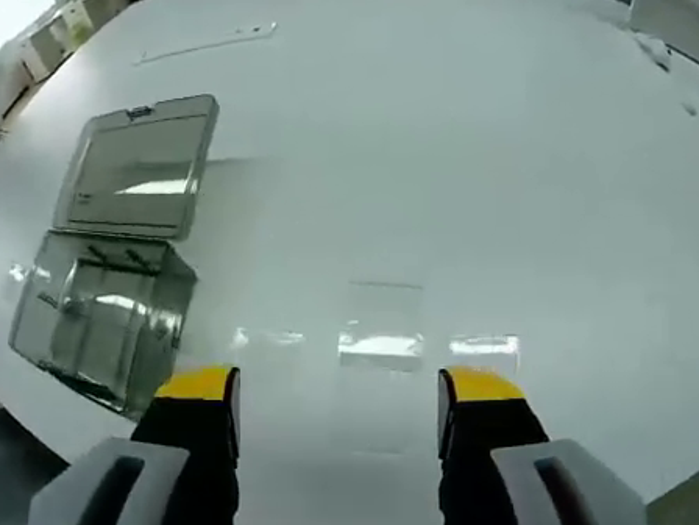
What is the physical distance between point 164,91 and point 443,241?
41.1 centimetres

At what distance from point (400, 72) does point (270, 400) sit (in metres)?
0.347

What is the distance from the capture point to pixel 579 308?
19.6 centimetres

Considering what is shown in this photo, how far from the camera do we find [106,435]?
6.83 inches

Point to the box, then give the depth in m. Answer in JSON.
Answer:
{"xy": [100, 305], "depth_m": 0.221}

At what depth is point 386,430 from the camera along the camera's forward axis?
17.7 cm

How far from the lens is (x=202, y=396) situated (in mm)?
82

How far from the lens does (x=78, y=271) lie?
9.33 inches

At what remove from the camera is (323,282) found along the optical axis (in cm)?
22.3

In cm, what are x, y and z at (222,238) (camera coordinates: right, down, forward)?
(-9.9, -1.8, 24.3)

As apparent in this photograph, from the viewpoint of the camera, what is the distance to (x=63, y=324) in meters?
0.213

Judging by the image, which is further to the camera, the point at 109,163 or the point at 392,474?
the point at 109,163

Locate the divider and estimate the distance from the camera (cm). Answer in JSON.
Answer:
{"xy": [383, 324], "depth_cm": 20.7}

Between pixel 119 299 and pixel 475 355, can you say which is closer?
pixel 475 355

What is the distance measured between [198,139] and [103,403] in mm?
197

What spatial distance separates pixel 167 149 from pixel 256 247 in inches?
4.24

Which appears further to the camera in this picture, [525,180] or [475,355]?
[525,180]

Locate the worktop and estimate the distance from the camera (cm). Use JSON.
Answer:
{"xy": [506, 125], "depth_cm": 27.8}

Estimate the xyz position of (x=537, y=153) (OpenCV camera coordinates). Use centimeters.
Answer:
(17.8, -9.5, 26.0)

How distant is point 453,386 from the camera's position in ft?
0.321
